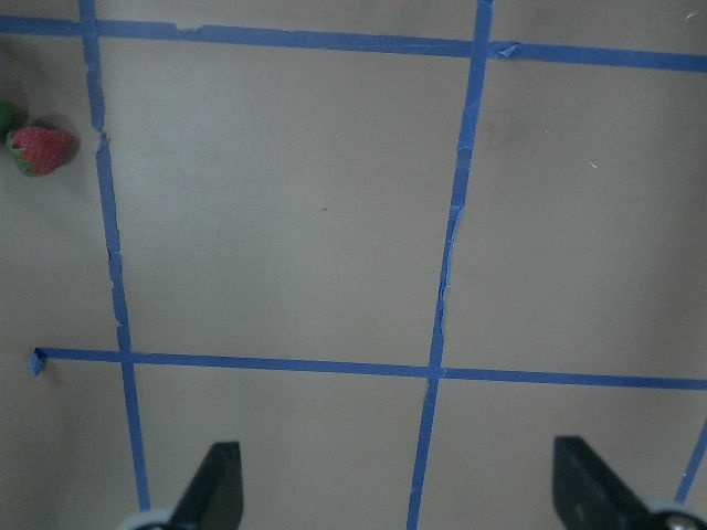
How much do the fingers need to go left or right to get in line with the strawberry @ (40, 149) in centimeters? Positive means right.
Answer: -21.3
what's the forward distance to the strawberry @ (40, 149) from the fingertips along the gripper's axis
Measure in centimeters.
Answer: 17.3
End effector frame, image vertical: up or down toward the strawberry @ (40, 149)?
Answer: up
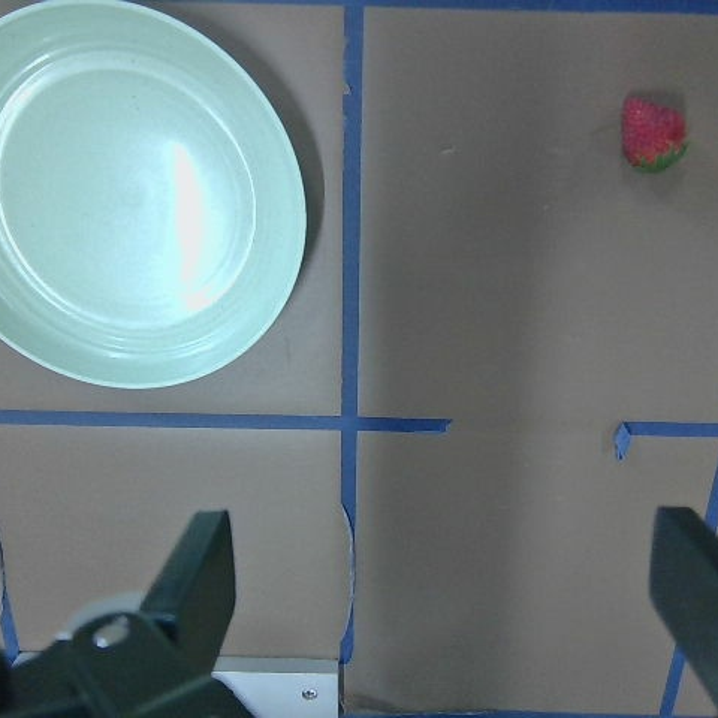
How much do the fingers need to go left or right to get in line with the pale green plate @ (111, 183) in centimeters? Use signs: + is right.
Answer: -16.5
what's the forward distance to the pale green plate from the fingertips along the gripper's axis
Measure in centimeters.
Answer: 23.2
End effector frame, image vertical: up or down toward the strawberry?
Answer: up
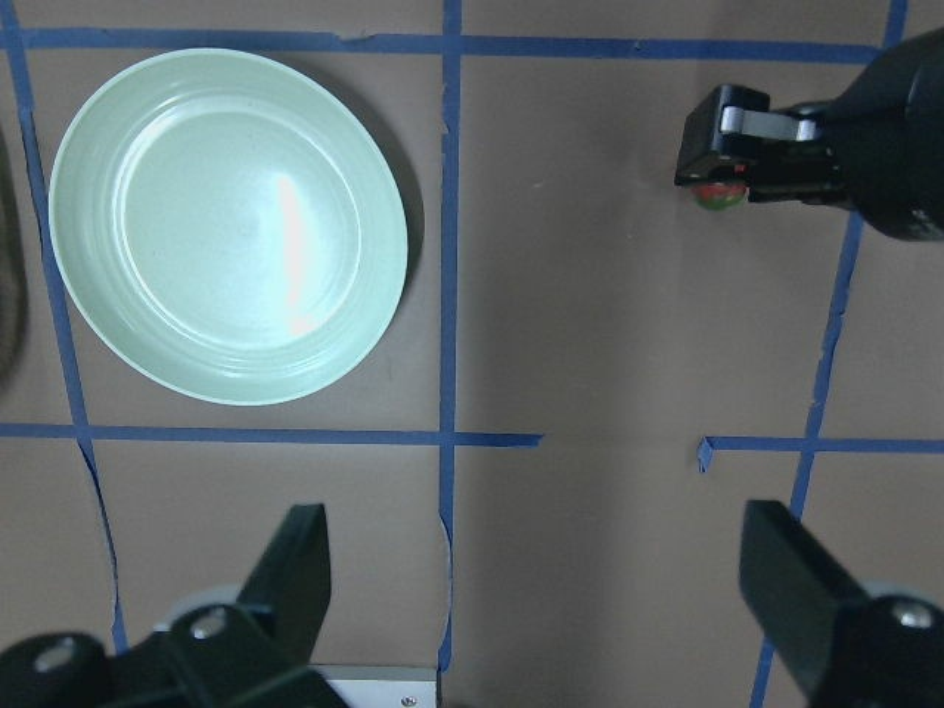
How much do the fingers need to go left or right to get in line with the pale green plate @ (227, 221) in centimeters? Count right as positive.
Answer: -16.6
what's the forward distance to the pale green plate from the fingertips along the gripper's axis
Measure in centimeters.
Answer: 25.6
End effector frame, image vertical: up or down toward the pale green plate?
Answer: up
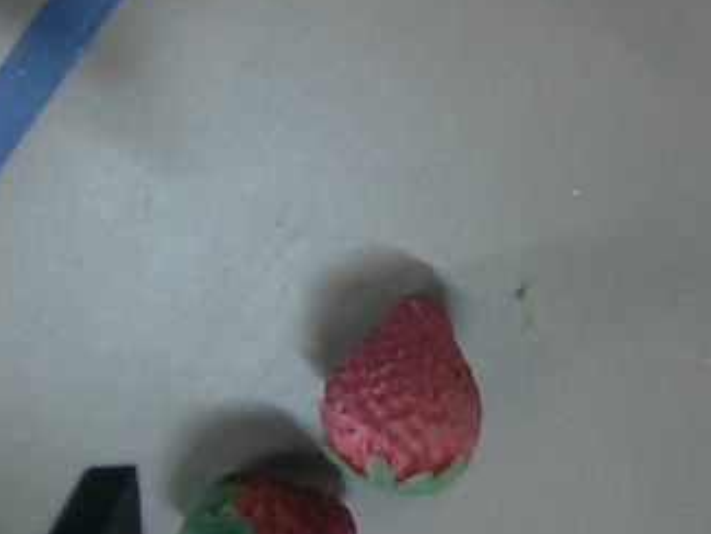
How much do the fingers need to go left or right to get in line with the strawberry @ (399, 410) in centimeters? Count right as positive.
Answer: -0.6
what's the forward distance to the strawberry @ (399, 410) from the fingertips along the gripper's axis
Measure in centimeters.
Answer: 3.1
